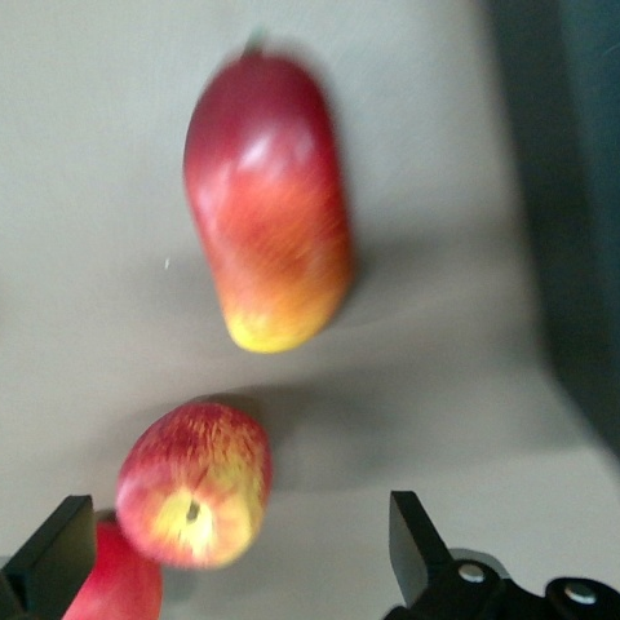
Which of the small red-and-yellow apple at (x=195, y=485) or the plain red fruit at (x=124, y=588) sits with a smaller gap to the image's lower border? Answer in JSON. -> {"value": "the plain red fruit"}
From the camera's view, which way, left or right, would the plain red fruit at (x=124, y=588) need to slide to meet the gripper? Answer in JSON. -> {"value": "right"}
